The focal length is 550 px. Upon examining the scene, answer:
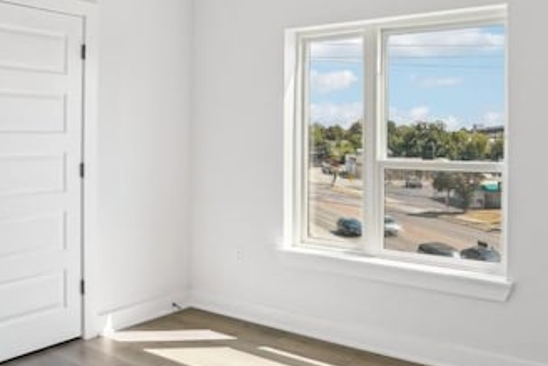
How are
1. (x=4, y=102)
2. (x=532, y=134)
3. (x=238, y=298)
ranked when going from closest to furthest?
(x=532, y=134) → (x=4, y=102) → (x=238, y=298)

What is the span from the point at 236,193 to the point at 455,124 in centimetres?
175

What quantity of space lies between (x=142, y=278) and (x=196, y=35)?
6.27ft

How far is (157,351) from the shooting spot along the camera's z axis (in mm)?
3643

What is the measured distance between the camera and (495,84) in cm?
306

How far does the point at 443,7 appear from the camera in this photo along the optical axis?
121 inches

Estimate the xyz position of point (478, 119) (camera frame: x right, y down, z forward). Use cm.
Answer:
(123, -38, 315)

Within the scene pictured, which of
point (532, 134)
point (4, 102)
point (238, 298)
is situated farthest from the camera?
point (238, 298)

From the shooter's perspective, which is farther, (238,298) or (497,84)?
(238,298)

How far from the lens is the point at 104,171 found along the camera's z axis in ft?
12.9

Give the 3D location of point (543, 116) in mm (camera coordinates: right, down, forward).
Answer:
(1440, -355, 2772)

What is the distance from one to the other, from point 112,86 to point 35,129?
0.62 m

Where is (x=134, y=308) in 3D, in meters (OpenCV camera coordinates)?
(-0.99, 0.89, 4.17)

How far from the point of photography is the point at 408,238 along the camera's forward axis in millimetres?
3514

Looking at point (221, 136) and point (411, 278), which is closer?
point (411, 278)

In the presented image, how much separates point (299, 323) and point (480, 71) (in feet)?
6.80

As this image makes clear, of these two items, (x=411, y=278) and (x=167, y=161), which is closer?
(x=411, y=278)

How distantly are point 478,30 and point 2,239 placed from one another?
3.09 meters

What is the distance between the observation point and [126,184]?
13.4ft

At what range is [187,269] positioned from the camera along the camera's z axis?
15.0 feet

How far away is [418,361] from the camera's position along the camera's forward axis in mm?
3308

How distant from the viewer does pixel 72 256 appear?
382 cm

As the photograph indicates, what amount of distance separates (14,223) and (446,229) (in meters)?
2.62
